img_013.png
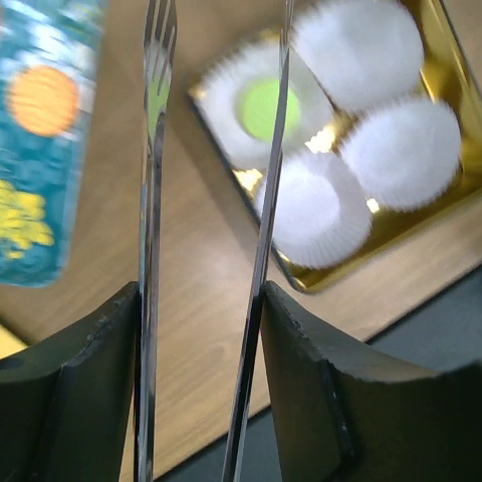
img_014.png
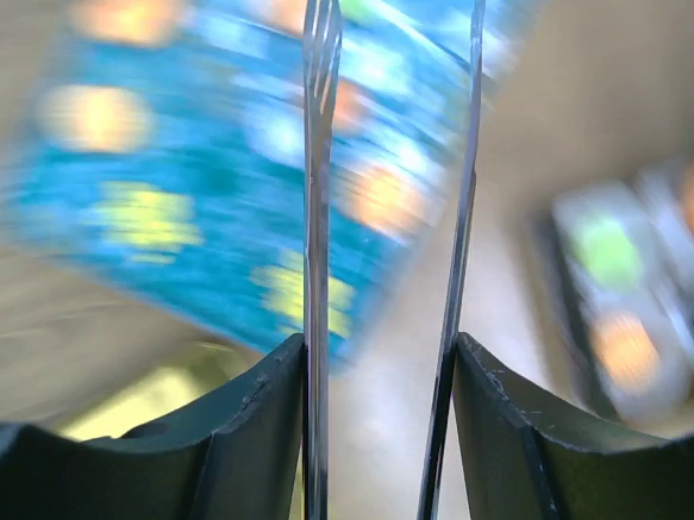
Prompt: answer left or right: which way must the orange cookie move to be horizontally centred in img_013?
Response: right

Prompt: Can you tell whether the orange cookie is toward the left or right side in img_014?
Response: left

